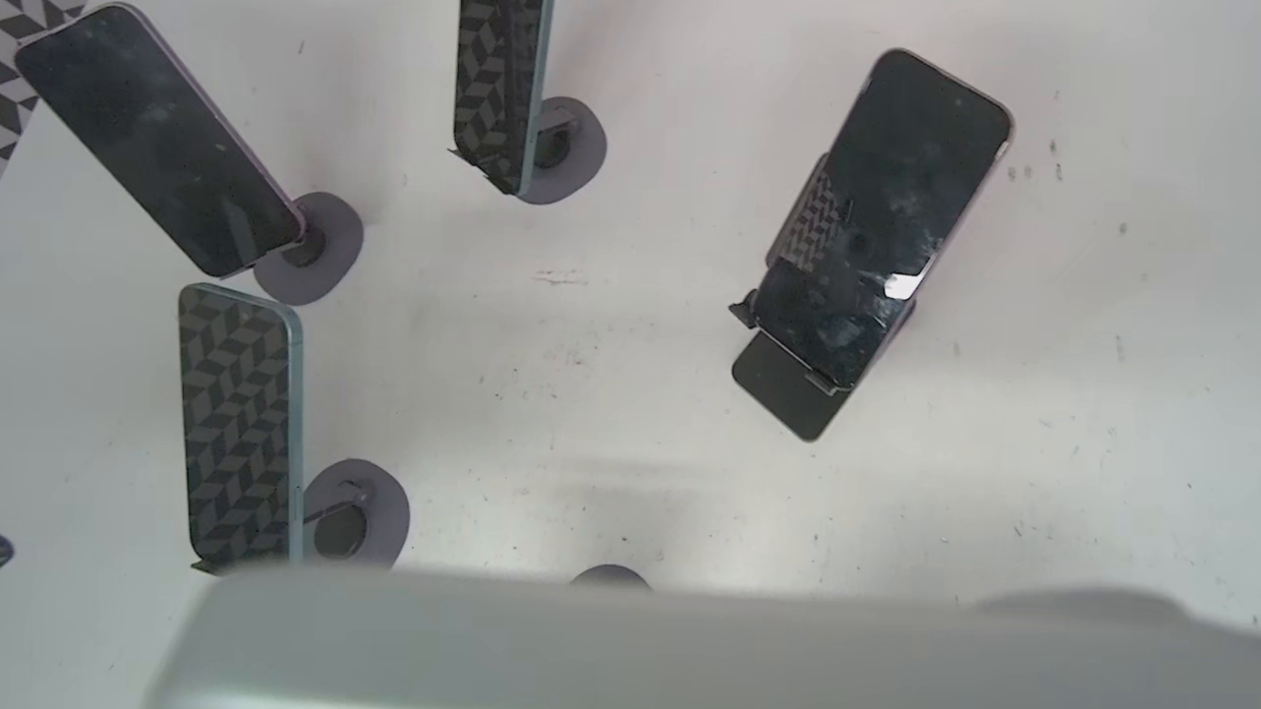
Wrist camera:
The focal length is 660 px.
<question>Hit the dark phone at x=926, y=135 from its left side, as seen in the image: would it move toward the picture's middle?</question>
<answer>no</answer>
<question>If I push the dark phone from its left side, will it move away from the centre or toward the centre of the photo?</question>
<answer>away from the centre</answer>
